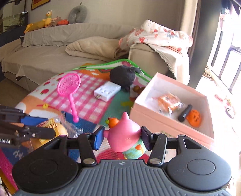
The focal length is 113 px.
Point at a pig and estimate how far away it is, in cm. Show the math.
Position in the image: (123, 132)
Endpoints: (114, 151), (140, 126)
Size in the image = sqrt((140 - 114)^2 + (151 - 126)^2) = 36 px
True size: about 4.1 cm
Distance = focal length * true size / size in the image = 113 * 4.1 / 36 = 12.9 cm
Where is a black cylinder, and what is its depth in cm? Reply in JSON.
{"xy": [185, 113], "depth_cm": 28.5}
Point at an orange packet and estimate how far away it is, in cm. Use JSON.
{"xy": [170, 104], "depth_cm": 28.5}
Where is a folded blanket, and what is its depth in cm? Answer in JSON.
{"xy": [93, 48], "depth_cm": 67.8}
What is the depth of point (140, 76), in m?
0.458
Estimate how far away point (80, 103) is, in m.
0.299
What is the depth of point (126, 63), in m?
0.486
